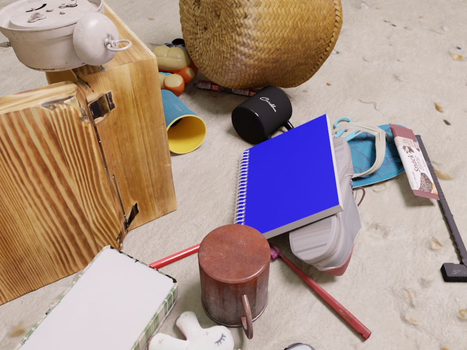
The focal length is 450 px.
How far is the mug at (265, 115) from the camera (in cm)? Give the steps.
Edges: (233, 128), (290, 101)
True span parallel to the image plane ≈ 11.6 cm
Apparent span = √((290 - 233)² + (128 - 101)²) = 63 px
Distance = focal length × true span / apparent span = 450 × 11.6 / 63 = 82.9 cm
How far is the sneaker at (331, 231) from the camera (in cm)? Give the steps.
Edges: (347, 143), (295, 255)
True span parallel to the image plane ≈ 18.8 cm
Apparent span = √((347 - 295)² + (255 - 143)²) = 123 px
Distance = focal length × true span / apparent span = 450 × 18.8 / 123 = 68.8 cm
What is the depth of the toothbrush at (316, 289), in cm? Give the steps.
Edges: (270, 250), (369, 337)
True span parallel to the image plane ≈ 18.0 cm
Apparent span = √((369 - 270)² + (337 - 250)²) = 132 px
Distance = focal length × true span / apparent span = 450 × 18.0 / 132 = 61.4 cm
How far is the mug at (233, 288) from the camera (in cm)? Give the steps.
Edges: (236, 224), (229, 326)
True span parallel to the image plane ≈ 12.8 cm
Apparent span = √((236 - 229)² + (326 - 224)²) = 102 px
Distance = focal length × true span / apparent span = 450 × 12.8 / 102 = 56.5 cm
